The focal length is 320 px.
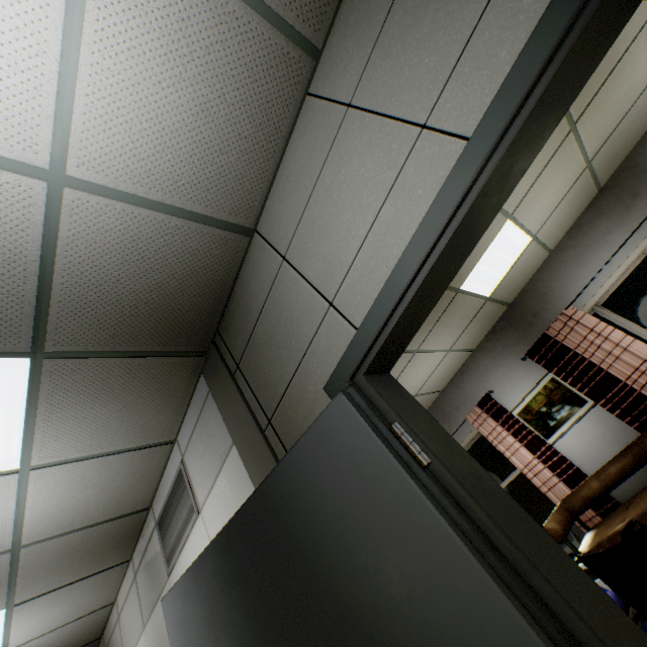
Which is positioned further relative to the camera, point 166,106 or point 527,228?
point 527,228

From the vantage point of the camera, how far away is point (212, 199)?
1828mm

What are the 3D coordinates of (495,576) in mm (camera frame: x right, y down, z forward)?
(489, 719, 918)

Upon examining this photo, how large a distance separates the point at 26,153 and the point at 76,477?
7.64ft

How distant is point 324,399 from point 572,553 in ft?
6.76

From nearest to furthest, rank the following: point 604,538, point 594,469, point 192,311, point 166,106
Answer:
point 166,106
point 192,311
point 604,538
point 594,469

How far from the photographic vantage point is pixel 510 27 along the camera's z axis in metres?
1.04

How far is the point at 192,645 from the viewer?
1425mm

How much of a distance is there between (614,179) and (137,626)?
8.16 metres

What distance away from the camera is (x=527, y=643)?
82cm

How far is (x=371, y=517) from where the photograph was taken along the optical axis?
3.71ft

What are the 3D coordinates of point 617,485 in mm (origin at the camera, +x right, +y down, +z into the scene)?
(3809, 2104, 4195)

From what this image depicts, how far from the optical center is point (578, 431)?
4777 millimetres

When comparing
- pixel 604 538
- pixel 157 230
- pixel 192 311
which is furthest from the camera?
pixel 604 538

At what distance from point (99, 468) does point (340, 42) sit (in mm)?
3303

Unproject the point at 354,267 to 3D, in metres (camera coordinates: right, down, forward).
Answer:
(0.14, -0.25, 1.47)

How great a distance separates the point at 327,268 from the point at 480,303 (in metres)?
3.97

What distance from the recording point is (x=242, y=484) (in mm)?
2061

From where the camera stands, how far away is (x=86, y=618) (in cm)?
390

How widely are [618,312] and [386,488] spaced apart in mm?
5411

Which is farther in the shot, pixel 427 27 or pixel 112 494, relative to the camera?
pixel 112 494

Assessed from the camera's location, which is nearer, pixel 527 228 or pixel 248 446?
pixel 248 446

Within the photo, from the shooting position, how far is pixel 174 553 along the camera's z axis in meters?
2.78
